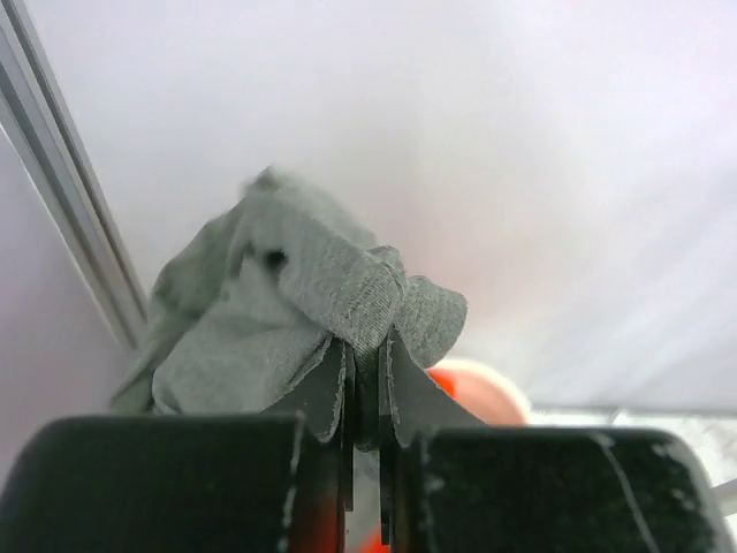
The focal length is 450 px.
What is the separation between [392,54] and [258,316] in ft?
0.814

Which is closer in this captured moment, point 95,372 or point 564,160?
point 564,160

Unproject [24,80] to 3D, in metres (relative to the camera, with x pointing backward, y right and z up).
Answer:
(-0.297, -0.233, 0.132)

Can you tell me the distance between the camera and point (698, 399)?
0.673 m

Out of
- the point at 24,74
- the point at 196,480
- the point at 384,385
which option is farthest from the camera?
the point at 24,74

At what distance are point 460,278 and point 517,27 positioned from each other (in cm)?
23.8

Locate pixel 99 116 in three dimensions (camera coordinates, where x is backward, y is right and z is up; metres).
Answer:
(-0.333, -0.206, 0.120)

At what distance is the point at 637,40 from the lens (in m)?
0.311

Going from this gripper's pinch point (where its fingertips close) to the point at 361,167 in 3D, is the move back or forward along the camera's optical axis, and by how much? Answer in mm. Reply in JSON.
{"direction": "forward", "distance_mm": 225}

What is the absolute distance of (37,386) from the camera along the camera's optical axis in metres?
0.350

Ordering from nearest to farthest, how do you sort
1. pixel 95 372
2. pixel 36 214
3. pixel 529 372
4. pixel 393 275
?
1. pixel 393 275
2. pixel 36 214
3. pixel 95 372
4. pixel 529 372

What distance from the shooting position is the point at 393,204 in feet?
1.315

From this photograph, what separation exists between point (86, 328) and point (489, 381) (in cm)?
42.4

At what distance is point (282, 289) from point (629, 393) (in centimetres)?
67.9

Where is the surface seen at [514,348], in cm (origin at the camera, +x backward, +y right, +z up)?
(-56.4, 17.4, -8.8)

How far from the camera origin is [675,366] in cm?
60.9

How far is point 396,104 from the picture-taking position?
1.107ft

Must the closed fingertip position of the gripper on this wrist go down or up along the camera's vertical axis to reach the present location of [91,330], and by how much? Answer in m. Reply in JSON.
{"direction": "down", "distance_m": 0.031}

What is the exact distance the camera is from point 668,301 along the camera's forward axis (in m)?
0.510

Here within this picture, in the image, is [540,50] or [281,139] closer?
[540,50]

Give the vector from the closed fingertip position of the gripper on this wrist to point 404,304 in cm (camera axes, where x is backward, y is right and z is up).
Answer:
(0.5, 1.1, 1.0)

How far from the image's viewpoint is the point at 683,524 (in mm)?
30

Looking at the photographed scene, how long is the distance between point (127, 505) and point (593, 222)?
1.499ft

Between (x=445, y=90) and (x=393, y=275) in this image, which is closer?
(x=393, y=275)

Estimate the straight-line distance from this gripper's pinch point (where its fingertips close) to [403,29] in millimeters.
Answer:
241

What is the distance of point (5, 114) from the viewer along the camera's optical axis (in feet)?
0.965

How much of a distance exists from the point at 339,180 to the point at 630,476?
366 mm
